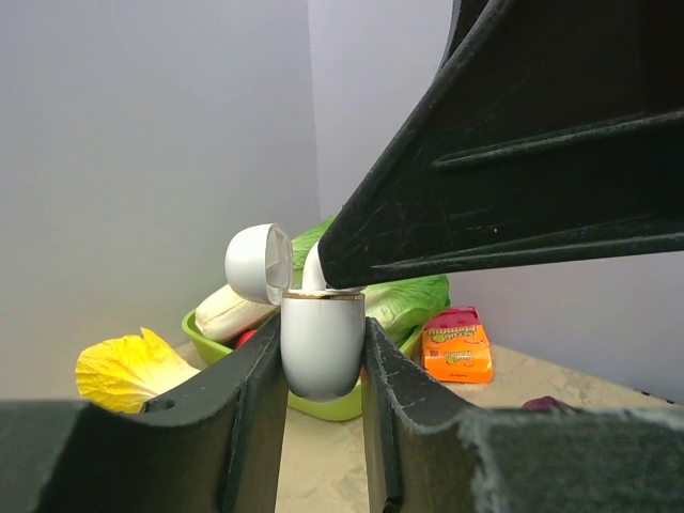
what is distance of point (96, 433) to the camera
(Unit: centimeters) 3.5cm
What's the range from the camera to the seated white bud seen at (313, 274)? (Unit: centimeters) 10.7cm
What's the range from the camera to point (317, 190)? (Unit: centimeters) 94.1cm
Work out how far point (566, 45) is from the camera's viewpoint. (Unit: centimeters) 7.9cm
